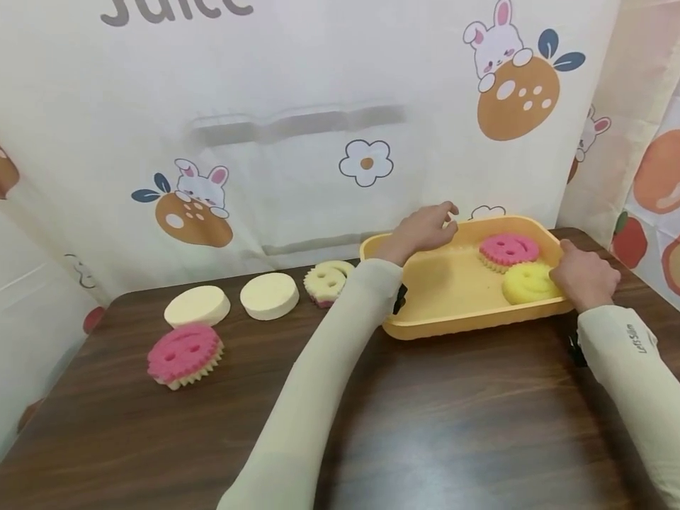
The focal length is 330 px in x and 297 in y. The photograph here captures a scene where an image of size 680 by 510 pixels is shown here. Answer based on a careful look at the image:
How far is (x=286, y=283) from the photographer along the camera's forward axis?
0.624m

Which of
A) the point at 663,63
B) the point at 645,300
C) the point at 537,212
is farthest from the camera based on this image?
the point at 537,212

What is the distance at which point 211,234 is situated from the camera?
619 millimetres

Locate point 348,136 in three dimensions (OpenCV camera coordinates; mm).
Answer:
(13, -196, 491)

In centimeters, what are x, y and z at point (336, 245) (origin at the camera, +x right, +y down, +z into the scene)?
(-0.5, -2.1, 66.4)

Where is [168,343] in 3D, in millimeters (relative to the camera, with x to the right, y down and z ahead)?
(-264, 154, 544)

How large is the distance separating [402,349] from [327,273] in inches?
8.28

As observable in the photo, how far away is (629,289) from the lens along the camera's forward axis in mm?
519

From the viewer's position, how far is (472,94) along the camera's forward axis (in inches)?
18.65

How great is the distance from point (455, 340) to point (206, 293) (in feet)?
1.461

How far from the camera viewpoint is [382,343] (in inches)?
20.94

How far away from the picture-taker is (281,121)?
0.475 meters

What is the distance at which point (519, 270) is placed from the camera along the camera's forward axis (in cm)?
53.9

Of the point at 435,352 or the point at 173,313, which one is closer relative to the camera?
the point at 435,352

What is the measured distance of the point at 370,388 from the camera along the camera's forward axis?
18.48 inches

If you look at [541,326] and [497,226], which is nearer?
[541,326]

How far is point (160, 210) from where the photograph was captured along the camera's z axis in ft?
1.977

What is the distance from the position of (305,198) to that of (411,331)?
30.0 centimetres

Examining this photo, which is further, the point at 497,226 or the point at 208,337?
the point at 497,226

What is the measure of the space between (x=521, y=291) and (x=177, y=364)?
0.550 meters

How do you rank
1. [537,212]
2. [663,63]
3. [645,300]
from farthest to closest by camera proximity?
[537,212]
[645,300]
[663,63]

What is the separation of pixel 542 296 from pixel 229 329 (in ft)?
1.749

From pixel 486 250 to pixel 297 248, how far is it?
368 mm
